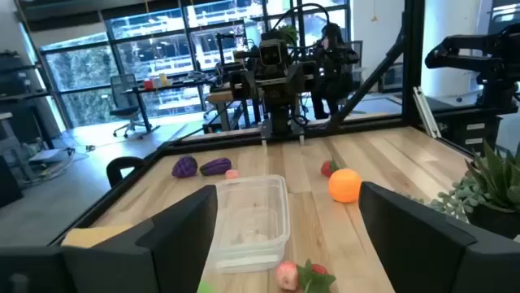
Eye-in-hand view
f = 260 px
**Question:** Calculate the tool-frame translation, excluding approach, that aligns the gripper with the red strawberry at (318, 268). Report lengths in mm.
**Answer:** right by 50 mm / down by 160 mm

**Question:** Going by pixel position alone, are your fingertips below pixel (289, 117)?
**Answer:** yes

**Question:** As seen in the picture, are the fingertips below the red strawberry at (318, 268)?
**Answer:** no

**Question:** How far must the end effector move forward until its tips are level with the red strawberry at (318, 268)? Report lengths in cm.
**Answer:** 12.5 cm

